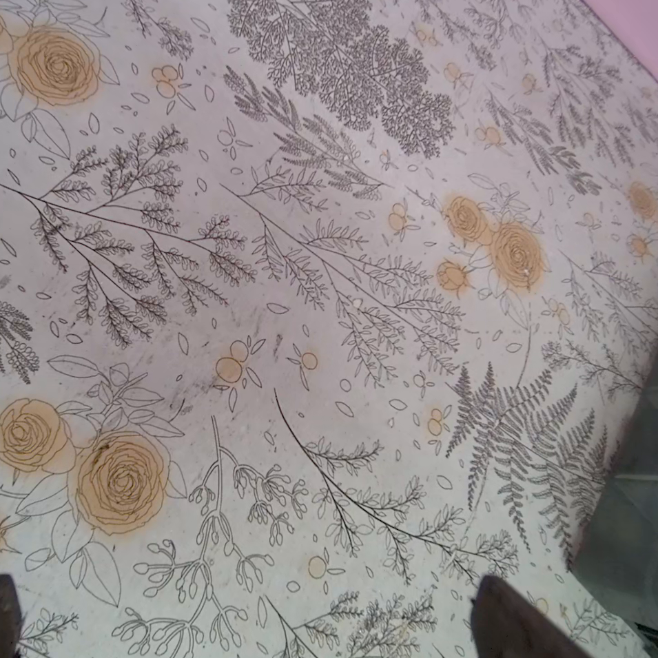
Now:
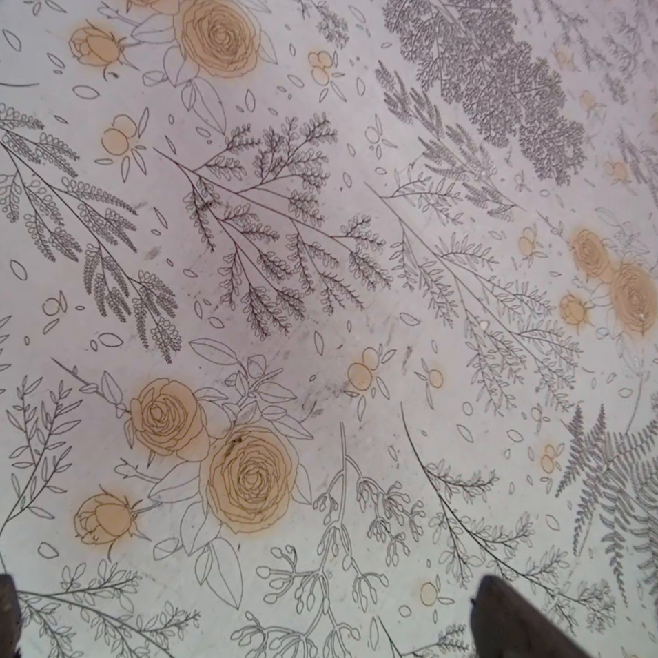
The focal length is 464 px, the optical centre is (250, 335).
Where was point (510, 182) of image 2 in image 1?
[375, 162]
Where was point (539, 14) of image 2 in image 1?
out of view
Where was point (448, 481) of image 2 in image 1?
[329, 457]
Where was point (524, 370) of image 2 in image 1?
[403, 340]
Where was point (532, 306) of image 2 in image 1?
[407, 278]
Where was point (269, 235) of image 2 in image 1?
[123, 248]
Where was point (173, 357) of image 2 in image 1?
[31, 378]
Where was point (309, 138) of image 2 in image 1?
[159, 150]
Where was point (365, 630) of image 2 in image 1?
[252, 610]
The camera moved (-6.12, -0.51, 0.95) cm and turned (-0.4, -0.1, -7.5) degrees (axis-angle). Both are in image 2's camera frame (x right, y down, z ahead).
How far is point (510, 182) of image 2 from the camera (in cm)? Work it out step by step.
In image 1: (375, 162)
Lens distortion: small, but non-square pixels can throw off triangulation
Estimated depth ≈ 26.2 cm
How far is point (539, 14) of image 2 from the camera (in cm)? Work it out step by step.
In image 1: out of view, so can't triangulate
Estimated depth ≈ 29.4 cm
